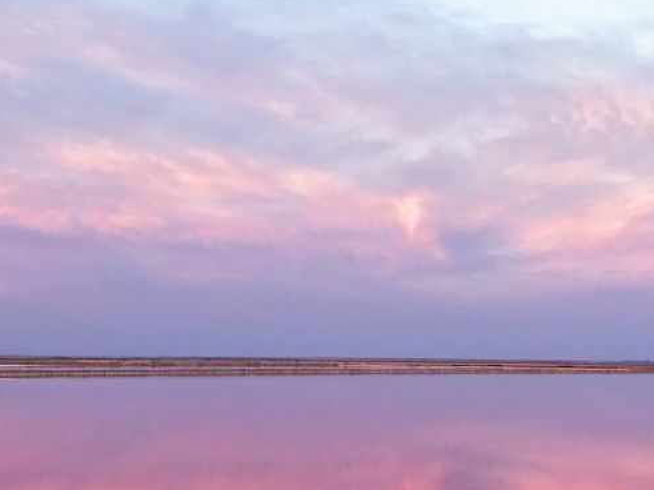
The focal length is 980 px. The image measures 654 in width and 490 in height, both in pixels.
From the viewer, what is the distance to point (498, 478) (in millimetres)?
25030

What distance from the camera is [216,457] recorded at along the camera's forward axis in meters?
28.5

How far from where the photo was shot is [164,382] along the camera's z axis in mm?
75256

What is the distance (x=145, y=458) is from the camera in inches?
1091

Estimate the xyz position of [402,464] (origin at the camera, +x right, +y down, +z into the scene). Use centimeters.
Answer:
(217, 626, 2781)

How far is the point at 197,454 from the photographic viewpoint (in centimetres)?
2905

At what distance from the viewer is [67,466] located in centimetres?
2604

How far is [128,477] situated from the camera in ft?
79.0

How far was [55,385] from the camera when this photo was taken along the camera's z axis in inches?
2711

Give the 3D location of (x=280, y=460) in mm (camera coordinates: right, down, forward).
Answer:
(-1325, 6207, 28176)

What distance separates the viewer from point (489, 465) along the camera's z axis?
27727 millimetres
